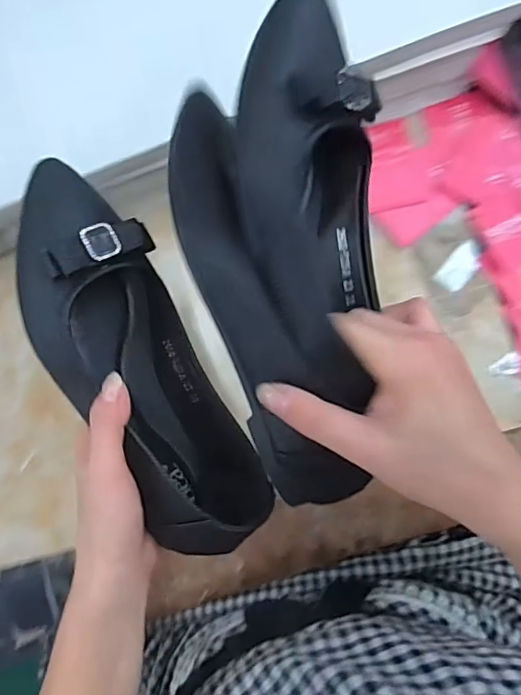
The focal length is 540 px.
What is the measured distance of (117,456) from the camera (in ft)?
0.929

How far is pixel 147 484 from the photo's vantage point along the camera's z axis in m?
0.296

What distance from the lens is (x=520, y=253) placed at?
463mm

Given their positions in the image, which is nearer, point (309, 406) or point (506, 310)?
point (309, 406)

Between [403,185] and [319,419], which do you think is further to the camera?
[403,185]

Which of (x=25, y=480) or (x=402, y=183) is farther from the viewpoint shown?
(x=402, y=183)

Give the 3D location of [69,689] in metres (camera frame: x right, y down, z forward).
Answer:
(-0.111, 0.199, 0.287)

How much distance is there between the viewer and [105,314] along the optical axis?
0.321 m

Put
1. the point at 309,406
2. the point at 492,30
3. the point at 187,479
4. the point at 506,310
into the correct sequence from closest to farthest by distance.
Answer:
the point at 309,406
the point at 187,479
the point at 492,30
the point at 506,310

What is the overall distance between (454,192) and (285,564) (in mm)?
329

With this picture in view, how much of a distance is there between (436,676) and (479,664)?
0.078 feet

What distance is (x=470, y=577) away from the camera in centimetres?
46.6

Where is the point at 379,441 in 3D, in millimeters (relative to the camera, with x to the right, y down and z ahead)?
(54, 46, 267)

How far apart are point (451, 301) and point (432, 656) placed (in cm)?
26.7

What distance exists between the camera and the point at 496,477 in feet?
0.879

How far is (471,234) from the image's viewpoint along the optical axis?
1.514 feet

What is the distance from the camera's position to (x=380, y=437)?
266mm

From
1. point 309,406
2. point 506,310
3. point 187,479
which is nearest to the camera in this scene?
point 309,406

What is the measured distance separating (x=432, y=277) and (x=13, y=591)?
436mm

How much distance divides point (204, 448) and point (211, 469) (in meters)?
0.014

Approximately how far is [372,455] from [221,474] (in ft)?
0.346

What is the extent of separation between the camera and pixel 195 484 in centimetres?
34.1

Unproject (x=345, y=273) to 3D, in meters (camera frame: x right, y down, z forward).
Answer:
(0.046, -0.042, 0.326)
